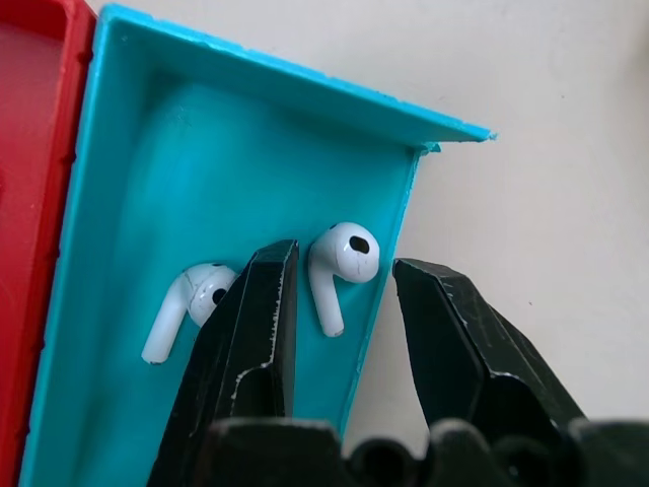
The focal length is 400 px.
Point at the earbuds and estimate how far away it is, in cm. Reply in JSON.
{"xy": [344, 253], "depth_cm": 9.3}
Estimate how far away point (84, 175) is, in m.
0.069
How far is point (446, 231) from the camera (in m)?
0.113
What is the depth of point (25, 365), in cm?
7.2
